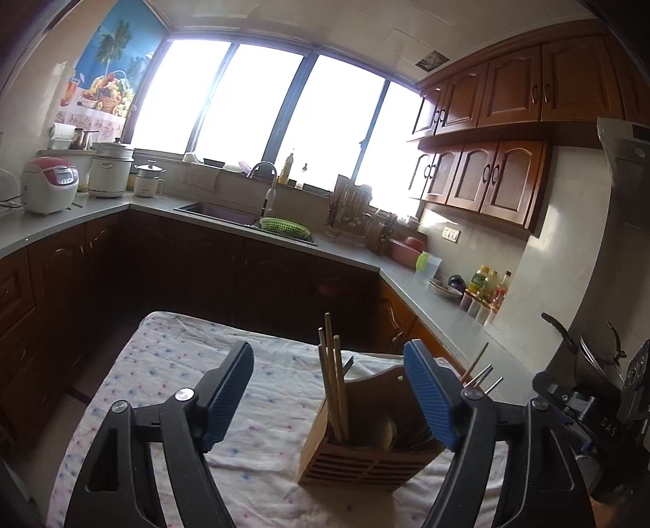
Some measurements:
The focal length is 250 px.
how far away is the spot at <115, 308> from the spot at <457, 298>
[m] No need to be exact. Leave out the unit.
1.92
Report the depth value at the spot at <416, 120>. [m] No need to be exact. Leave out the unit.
1.53
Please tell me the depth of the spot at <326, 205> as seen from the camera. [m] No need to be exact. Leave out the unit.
1.66
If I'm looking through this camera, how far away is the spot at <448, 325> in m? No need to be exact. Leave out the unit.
0.80
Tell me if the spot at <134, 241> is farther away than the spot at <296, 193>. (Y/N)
N
